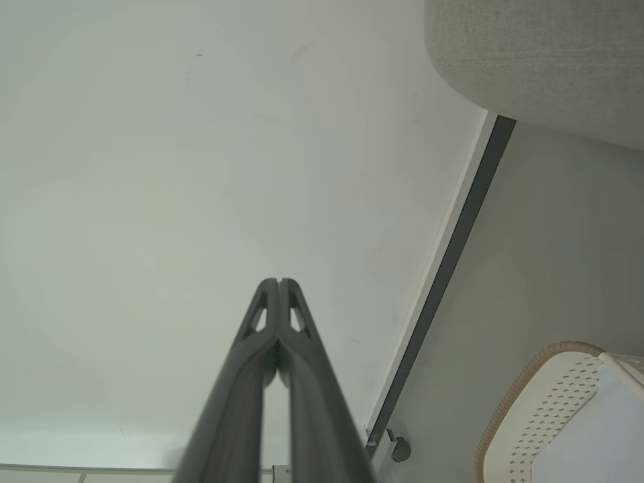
Between pixel (77, 309) and the basket seen at (552, 396), what's the distance?
Answer: about 90.7 centimeters
Given the basket seen at (552, 396) and pixel (426, 258), return the one farther from the camera.
Answer: pixel (426, 258)
Does pixel (77, 309) lie farther from the camera than pixel (174, 356)? Write 1 for yes and 0 for no.
Answer: 0
